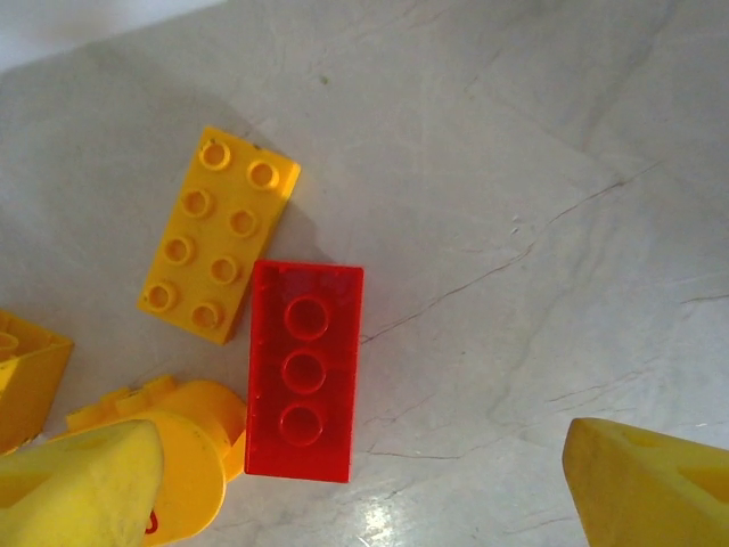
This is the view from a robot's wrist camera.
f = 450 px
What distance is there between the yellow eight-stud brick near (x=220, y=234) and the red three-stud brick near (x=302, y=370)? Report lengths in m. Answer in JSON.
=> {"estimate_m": 0.050}
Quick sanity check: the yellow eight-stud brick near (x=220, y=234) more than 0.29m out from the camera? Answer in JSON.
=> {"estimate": false}
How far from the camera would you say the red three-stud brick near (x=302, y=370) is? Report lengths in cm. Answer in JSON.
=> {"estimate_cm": 13.1}
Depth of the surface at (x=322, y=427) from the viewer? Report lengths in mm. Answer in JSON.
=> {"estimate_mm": 130}
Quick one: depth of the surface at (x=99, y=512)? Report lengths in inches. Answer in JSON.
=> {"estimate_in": 2.8}
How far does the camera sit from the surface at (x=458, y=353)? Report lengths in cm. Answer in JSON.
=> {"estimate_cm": 15.0}
